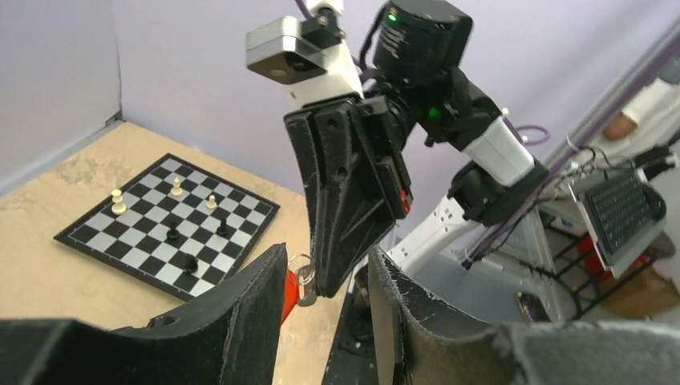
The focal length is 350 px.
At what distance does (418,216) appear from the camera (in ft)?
3.10

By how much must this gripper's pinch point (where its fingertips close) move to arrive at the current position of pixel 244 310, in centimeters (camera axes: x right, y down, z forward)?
(-1.6, 0.3, -6.6)

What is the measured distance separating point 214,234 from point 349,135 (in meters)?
0.60

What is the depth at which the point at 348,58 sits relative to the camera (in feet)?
0.76

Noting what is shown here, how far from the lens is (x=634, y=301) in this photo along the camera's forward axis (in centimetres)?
225.6

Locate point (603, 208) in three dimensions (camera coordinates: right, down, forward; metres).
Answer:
(0.510, 0.027, 0.674)

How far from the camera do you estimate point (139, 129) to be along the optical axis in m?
0.92

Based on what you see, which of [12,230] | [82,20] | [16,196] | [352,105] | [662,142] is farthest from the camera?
[662,142]

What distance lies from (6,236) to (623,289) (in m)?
2.93

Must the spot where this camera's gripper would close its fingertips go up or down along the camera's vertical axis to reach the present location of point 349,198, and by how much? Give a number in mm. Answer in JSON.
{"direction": "up", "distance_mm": 22}

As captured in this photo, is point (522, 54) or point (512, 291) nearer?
point (522, 54)

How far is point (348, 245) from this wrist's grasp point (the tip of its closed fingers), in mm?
89

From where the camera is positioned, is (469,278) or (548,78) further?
(469,278)

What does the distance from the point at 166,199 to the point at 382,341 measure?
780 mm

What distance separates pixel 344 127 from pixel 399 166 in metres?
0.06

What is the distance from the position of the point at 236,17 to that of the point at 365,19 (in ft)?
0.91

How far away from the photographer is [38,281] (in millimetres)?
580

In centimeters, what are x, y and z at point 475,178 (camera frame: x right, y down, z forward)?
(20.2, -2.7, 53.6)

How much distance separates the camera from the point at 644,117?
1251 mm

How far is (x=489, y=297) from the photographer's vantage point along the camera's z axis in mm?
902

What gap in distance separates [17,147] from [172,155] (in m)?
0.29

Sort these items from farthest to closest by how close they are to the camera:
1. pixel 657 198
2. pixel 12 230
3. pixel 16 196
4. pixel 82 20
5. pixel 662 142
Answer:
pixel 662 142
pixel 657 198
pixel 82 20
pixel 16 196
pixel 12 230

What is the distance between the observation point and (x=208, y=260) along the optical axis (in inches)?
27.26

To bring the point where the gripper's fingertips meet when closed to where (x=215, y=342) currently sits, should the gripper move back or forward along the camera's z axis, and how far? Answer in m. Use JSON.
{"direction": "back", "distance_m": 0.085}

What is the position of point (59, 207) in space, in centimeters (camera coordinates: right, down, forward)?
(-57.7, 2.4, 68.7)

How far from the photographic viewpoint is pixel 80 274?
2.001ft

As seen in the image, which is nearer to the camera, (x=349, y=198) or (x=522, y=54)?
(x=349, y=198)
